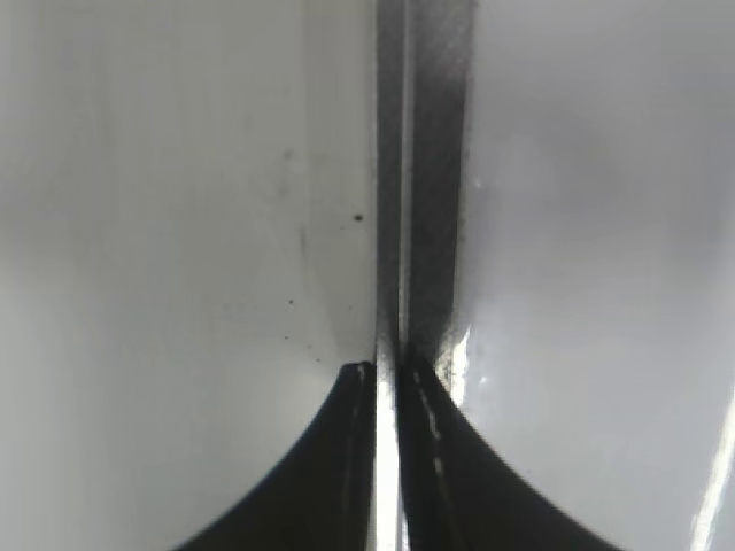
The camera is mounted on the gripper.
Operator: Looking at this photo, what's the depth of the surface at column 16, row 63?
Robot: 98 millimetres
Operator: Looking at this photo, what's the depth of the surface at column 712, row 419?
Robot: 123 millimetres
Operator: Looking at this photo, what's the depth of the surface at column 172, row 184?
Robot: 106 millimetres
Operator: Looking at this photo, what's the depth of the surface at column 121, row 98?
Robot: 100 millimetres
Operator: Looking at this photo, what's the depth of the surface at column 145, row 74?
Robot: 98 millimetres
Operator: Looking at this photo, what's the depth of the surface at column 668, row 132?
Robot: 102 millimetres
